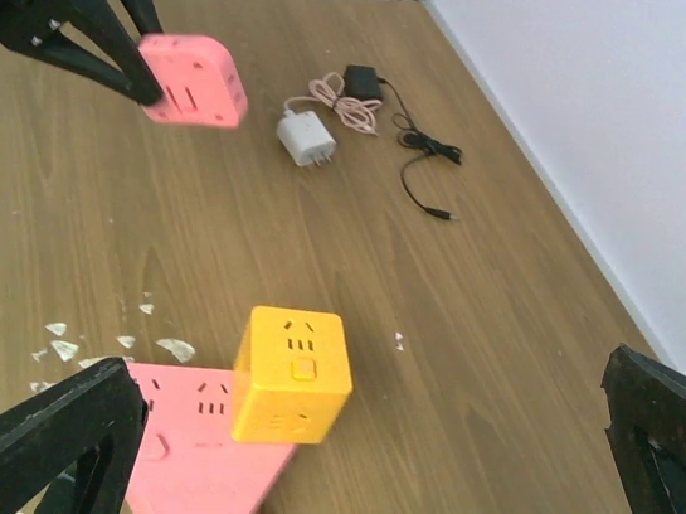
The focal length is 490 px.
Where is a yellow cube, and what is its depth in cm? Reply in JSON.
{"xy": [291, 365], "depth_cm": 28.1}
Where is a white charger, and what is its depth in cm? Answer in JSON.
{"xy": [302, 132], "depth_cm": 47.8}
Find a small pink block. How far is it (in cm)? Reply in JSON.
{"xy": [194, 67], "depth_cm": 26.9}
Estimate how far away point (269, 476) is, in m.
0.29
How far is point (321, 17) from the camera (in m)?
0.63
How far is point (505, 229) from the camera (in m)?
0.53
